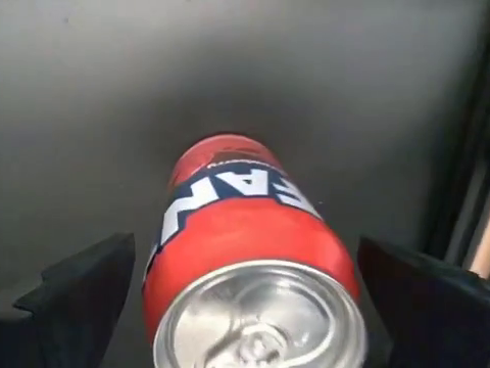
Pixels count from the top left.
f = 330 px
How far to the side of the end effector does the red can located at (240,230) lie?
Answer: left 4 mm
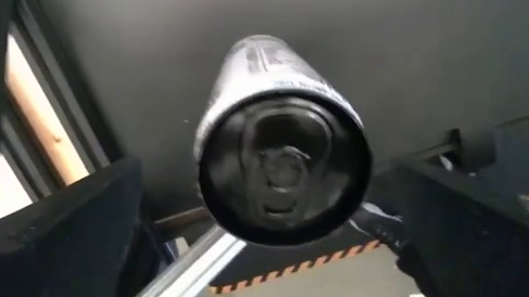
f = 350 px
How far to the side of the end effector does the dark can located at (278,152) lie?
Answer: right 5 mm
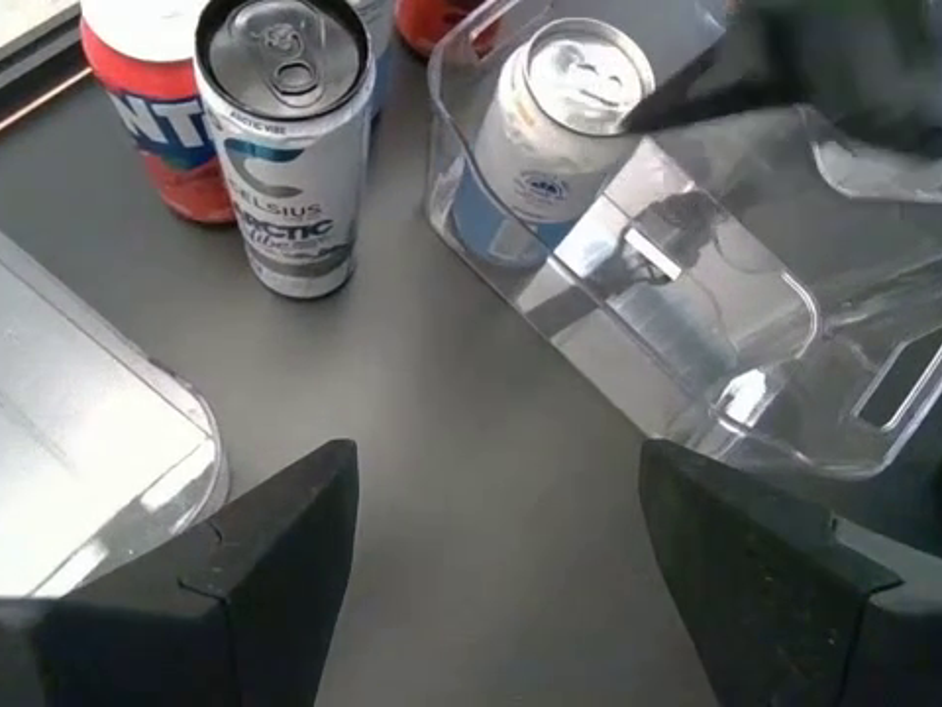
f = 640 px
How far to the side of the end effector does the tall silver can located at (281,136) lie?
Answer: left 63 mm
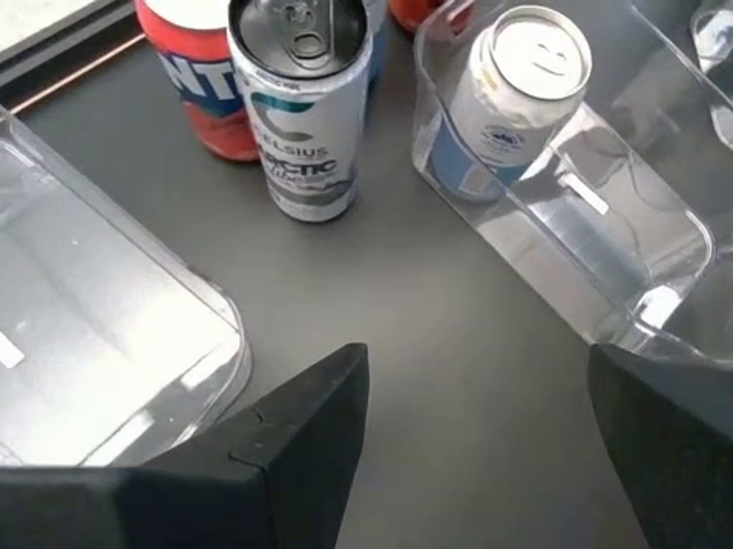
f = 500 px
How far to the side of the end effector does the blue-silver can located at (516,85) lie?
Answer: right 27 mm
